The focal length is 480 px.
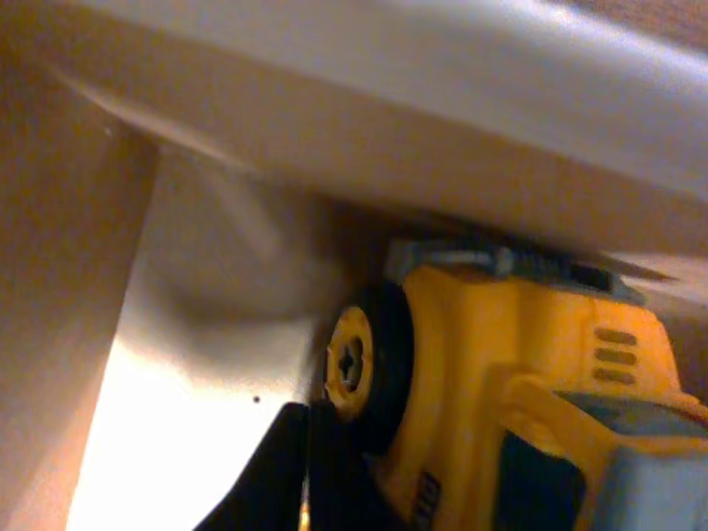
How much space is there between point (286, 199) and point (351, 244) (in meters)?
0.020

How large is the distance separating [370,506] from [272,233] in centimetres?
7.0

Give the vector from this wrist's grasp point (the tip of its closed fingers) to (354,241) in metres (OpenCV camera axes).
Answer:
(0.010, -0.041, 0.027)

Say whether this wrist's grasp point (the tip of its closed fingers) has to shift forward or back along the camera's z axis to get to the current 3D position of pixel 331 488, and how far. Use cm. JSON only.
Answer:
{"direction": "back", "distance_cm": 2.9}

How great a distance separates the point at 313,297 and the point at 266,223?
0.86 inches

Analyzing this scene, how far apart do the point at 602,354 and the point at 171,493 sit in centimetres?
10.8

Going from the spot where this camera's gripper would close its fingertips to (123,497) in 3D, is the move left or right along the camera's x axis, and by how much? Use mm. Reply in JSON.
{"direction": "left", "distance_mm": 51}

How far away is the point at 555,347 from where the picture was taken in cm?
7.5

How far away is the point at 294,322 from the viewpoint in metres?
0.120

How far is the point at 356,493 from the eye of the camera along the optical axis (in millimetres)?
64

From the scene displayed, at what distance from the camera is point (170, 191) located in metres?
0.109

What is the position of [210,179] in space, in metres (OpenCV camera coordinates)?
(-0.034, -0.020, 0.111)

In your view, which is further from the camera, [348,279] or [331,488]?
[348,279]

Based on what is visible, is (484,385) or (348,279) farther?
(348,279)

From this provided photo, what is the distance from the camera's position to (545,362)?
0.075 meters

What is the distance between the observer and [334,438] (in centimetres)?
7.8

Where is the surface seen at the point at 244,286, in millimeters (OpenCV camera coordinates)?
(-27, 5, 116)

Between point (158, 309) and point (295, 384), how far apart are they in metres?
0.040

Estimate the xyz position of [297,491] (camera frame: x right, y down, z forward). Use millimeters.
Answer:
(-9, 34, 71)

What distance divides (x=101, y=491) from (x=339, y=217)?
0.307ft

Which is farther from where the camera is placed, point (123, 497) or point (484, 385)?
point (123, 497)

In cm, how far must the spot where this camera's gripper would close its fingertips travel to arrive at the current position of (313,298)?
3.7

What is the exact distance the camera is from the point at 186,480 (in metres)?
0.123

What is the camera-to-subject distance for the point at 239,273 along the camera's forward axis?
0.115m

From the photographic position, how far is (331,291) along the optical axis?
12.1cm
